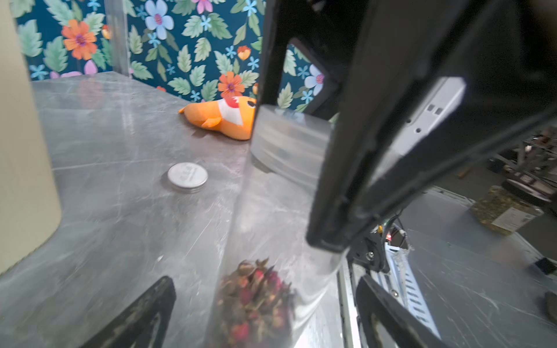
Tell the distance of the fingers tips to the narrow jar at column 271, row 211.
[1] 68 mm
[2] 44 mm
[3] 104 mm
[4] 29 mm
2
